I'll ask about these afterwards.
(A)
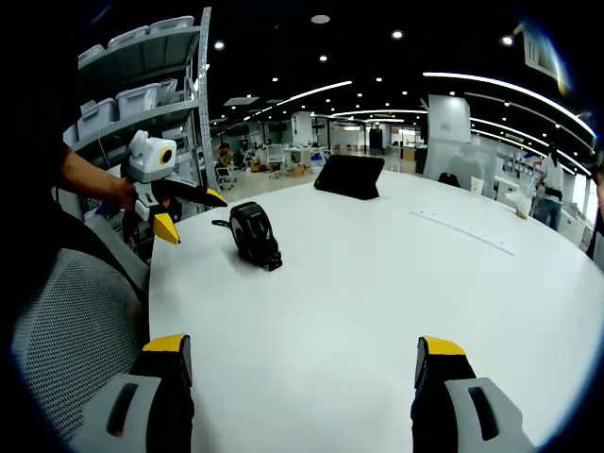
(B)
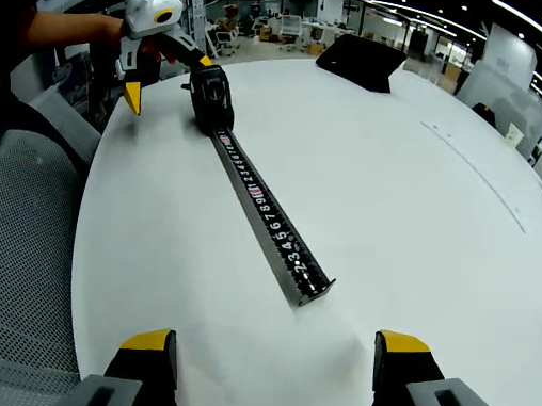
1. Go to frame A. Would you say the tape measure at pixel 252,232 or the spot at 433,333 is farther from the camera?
tape measure at pixel 252,232
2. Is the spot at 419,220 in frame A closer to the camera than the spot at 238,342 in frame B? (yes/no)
No.
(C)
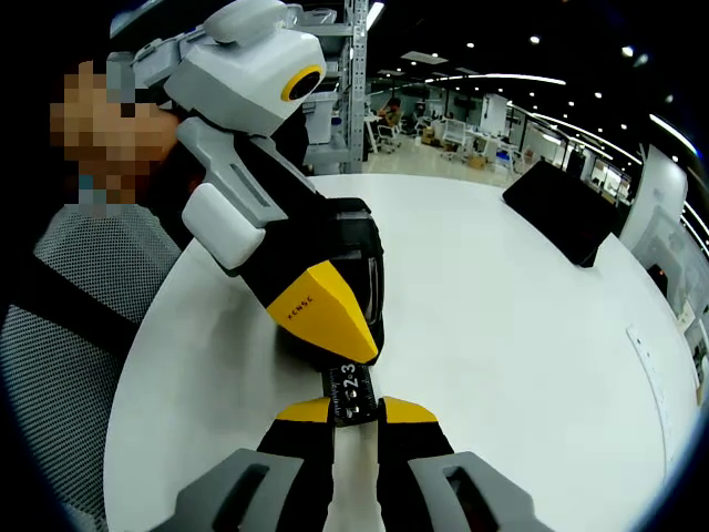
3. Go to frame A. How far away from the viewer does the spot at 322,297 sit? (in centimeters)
23.1
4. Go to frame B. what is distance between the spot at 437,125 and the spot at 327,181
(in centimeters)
37.4
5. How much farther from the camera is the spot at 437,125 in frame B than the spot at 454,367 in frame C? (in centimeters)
22.8
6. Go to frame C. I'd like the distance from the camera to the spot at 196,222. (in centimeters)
7.0
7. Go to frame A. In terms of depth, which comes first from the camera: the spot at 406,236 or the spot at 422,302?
spot at 422,302
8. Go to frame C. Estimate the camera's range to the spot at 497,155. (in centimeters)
324.1
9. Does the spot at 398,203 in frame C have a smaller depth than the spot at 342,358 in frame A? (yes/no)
No.
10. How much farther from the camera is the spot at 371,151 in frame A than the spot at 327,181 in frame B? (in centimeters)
465.3
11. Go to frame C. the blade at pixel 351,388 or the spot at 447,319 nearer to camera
blade at pixel 351,388
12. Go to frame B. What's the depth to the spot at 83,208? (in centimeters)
19.6
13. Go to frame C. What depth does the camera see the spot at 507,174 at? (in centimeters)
310.9
